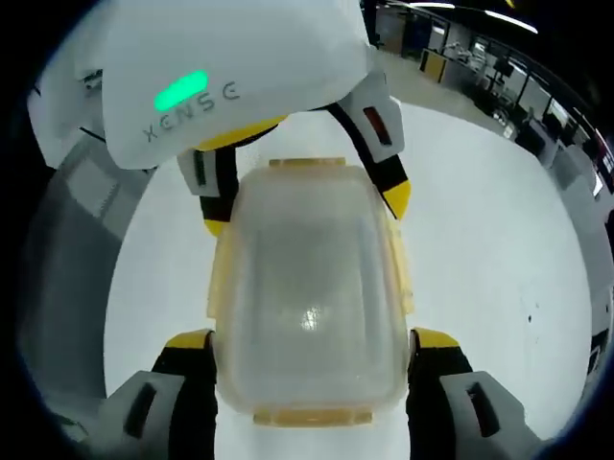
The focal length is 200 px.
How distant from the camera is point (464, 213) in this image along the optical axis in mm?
222

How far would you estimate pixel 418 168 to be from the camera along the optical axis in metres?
0.260

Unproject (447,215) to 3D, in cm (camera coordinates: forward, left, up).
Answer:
(21.9, -17.9, 2.8)

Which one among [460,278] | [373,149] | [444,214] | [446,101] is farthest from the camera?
[446,101]

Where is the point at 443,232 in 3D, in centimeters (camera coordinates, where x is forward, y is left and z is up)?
(20.7, -16.2, 0.5)

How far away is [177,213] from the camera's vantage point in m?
0.227

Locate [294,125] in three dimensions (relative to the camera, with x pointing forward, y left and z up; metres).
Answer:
(0.312, 0.027, 0.192)

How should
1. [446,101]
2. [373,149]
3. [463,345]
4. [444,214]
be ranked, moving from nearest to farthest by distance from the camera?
[373,149], [463,345], [444,214], [446,101]

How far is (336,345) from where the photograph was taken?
0.110 metres

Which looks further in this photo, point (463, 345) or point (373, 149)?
point (463, 345)

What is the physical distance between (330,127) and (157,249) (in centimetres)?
31.7

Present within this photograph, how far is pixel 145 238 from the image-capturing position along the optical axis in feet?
0.689

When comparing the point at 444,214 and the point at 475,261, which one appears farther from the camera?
the point at 444,214

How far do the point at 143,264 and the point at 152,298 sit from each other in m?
0.051

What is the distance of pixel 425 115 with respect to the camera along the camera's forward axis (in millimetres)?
359

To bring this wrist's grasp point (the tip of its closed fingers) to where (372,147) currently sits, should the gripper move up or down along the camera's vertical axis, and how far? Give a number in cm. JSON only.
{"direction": "up", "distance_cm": 10.3}

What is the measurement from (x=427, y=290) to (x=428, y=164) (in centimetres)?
20.3

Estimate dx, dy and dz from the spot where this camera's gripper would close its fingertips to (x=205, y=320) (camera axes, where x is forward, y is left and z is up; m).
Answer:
(0.037, 0.111, -0.025)

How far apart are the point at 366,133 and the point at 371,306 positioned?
0.101m

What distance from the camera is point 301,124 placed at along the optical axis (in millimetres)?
313

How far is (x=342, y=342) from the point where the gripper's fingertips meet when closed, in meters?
0.021

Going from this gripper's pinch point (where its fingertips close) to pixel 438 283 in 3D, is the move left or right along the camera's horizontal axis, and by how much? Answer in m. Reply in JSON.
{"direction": "right", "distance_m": 0.124}

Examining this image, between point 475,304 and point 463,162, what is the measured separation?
263 millimetres

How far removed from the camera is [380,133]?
91 mm

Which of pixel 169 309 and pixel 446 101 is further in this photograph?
pixel 446 101

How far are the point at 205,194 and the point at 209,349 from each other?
0.091 metres

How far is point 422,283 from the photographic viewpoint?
0.180 m
